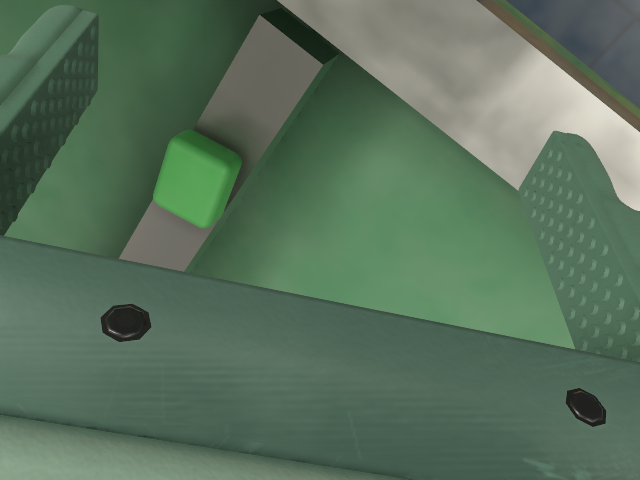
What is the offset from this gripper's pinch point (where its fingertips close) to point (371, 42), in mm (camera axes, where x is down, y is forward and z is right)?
(-54, 112, 20)

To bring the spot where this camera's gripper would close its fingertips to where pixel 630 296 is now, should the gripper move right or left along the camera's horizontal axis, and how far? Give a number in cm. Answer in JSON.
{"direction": "right", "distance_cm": 5.4}

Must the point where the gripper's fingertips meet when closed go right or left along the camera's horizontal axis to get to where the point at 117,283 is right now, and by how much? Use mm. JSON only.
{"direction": "left", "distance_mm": 23}

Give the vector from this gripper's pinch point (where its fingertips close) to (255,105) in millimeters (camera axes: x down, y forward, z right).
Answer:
(-32, 140, -33)

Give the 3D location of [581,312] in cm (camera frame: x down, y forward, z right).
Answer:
(1.5, 12.3, 5.3)

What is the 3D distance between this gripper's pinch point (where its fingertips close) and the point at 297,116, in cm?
19.4

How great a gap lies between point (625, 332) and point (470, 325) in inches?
10.38

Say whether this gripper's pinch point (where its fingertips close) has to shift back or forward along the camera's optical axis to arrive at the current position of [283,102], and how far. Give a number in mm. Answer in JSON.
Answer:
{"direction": "forward", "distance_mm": 135}

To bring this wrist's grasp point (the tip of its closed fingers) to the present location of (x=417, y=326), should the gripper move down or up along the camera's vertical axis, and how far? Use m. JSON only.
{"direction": "down", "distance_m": 0.042}

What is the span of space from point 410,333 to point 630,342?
5.9 cm

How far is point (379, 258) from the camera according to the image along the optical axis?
365 millimetres

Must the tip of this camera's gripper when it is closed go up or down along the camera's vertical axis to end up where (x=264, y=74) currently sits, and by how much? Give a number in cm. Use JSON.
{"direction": "up", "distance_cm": 4.5}

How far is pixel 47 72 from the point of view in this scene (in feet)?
0.368

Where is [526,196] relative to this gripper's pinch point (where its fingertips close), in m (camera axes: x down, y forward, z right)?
(0.021, 0.008, 0.052)

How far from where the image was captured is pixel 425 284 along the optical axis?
36.4 centimetres

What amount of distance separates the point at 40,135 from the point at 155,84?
255 millimetres

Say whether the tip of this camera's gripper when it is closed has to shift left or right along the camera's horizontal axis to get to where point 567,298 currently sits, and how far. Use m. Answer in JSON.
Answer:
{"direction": "right", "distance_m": 0.051}

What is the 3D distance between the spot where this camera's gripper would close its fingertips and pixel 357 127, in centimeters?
18.6

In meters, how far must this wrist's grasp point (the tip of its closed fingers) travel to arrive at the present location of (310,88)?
0.146

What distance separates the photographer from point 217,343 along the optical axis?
0.061m
